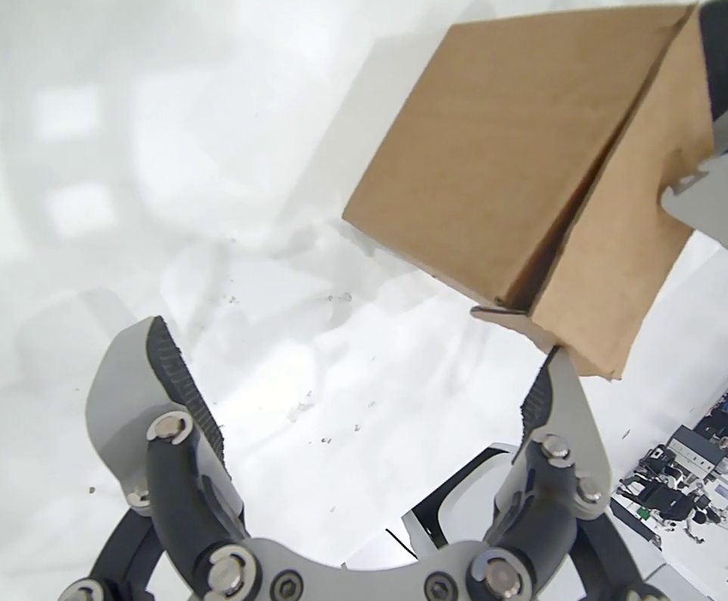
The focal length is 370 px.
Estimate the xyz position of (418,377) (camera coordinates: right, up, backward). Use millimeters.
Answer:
(34, -48, -223)

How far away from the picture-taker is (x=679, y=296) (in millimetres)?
2811

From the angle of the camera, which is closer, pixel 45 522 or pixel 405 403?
pixel 45 522

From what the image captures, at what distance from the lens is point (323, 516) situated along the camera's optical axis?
0.238 m

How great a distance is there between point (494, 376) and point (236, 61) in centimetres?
24.9

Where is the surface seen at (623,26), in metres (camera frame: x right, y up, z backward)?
(0.065, 0.069, -0.091)

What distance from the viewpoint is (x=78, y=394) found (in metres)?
0.122

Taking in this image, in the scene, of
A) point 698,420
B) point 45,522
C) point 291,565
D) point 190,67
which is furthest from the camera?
point 698,420

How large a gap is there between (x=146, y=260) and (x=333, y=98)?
81mm

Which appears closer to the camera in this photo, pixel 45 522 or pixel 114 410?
pixel 114 410

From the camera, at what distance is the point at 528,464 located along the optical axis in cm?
7.4

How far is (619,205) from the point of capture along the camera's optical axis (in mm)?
93

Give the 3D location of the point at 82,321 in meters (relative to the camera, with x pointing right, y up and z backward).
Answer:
(-0.091, -0.006, -0.113)

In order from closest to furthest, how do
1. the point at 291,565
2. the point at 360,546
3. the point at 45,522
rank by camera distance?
the point at 291,565 → the point at 45,522 → the point at 360,546

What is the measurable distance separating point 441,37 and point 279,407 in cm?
16.7

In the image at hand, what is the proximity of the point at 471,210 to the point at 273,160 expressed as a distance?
67 mm

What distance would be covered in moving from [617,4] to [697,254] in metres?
0.338

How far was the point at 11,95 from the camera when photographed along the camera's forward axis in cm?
8.5

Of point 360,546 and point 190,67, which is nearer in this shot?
point 190,67

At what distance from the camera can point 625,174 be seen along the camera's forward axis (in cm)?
9.0

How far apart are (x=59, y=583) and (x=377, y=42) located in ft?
0.874

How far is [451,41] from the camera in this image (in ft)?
0.438

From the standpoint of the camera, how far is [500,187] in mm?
101
